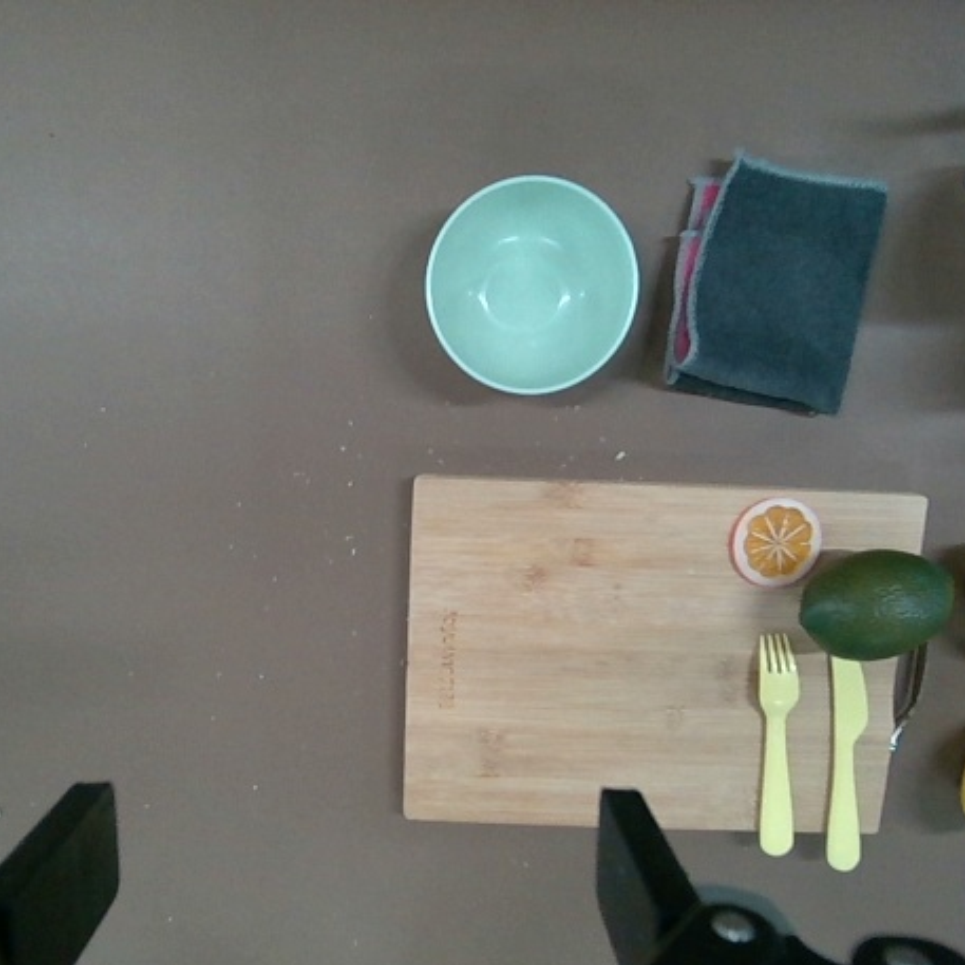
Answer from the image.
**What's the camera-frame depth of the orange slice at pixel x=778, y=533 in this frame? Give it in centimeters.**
51.6 cm

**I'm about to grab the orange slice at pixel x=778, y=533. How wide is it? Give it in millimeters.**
56 mm

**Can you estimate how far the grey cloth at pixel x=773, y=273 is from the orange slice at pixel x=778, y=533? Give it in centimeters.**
16.0 cm

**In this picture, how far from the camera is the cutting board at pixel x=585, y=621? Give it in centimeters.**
53.5 cm

